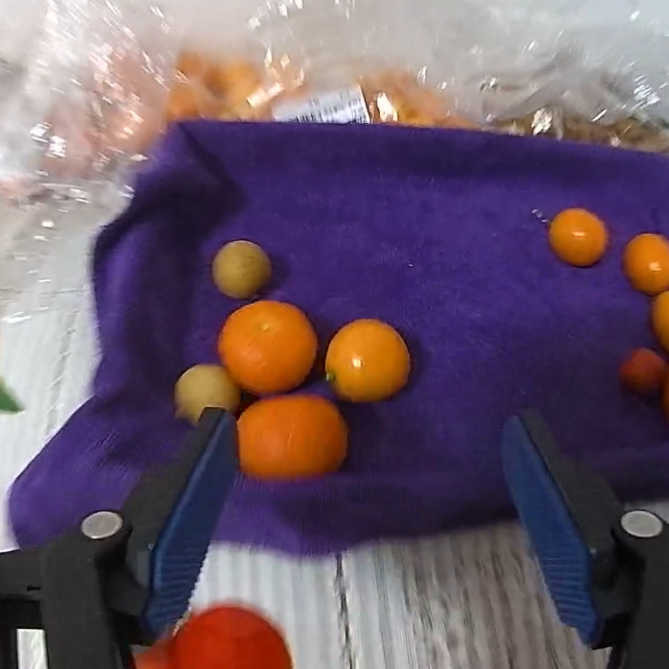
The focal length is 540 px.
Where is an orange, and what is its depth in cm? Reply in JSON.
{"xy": [265, 339], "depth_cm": 21.0}
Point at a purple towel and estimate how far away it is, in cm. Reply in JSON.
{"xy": [416, 229], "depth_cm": 29.7}
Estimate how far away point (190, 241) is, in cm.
26.3
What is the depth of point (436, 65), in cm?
32.2
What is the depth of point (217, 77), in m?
0.29
